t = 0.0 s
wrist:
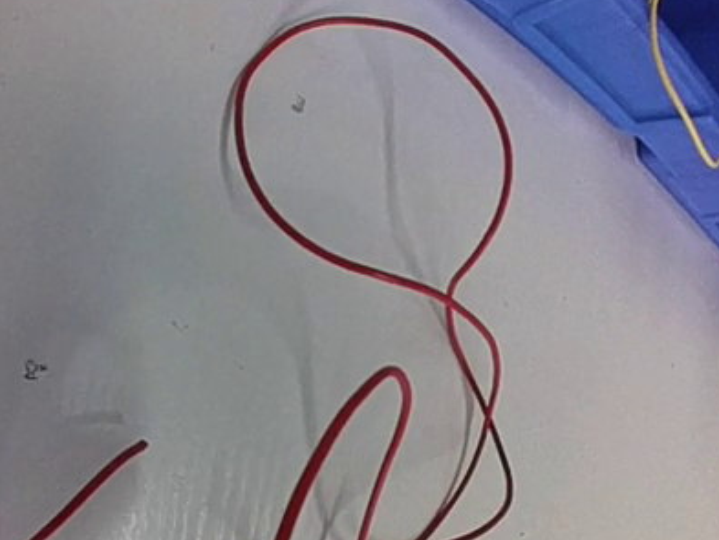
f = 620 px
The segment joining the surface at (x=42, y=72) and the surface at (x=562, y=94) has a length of 7.3 inches.
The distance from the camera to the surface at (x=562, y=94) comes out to 9.0 inches.
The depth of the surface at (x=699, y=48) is 8.8 inches.
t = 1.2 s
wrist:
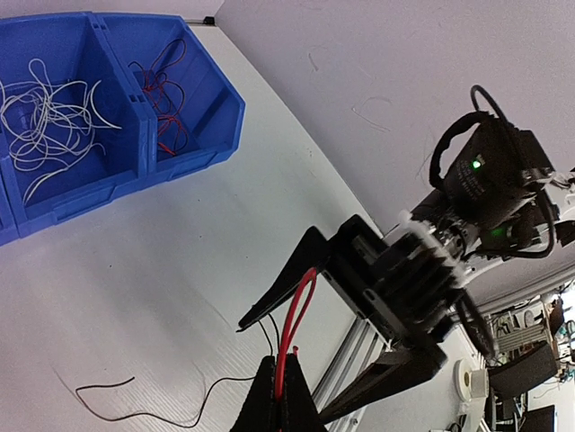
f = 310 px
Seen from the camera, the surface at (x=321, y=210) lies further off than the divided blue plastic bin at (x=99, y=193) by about 11.8 inches.
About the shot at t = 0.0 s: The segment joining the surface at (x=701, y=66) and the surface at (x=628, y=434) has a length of 6.3 inches.
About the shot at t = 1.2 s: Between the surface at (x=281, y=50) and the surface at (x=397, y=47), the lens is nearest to the surface at (x=397, y=47).
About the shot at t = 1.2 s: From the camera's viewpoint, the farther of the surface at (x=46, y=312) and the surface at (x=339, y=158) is the surface at (x=339, y=158).
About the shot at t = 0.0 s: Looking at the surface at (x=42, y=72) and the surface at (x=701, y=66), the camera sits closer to the surface at (x=42, y=72).
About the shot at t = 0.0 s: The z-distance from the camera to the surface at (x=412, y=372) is 6.8 inches.
